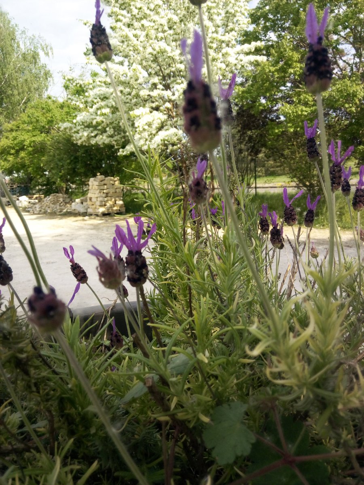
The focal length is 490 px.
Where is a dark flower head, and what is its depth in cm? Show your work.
Location: (199, 102)
Endpoints: (194, 30), (205, 150)
Apparent size = √((205 − 194)² + (150 − 30)²) = 121 px
Physical size ≈ 4.9 cm
Depth = focal length × physical size / apparent size = 490 × 4.9 / 121 = 19.8 cm
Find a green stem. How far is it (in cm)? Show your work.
Location: (326, 178)
Endpoints: (318, 92), (332, 271)
Apparent size = √((332 − 318)² + (271 − 92)²) = 180 px
Physical size ≈ 8.6 cm
Depth = focal length × physical size / apparent size = 490 × 8.6 / 180 = 23.4 cm
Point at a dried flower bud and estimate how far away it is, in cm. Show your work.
Location: (46, 310)
Endpoints: (37, 286), (53, 330)
Apparent size = √((53 − 37)² + (330 − 286)²) = 47 px
Physical size ≈ 2.0 cm
Depth = focal length × physical size / apparent size = 490 × 2.0 / 47 = 20.9 cm
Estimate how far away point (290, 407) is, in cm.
30.0
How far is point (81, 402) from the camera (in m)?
0.289
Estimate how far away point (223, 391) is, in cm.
29.2
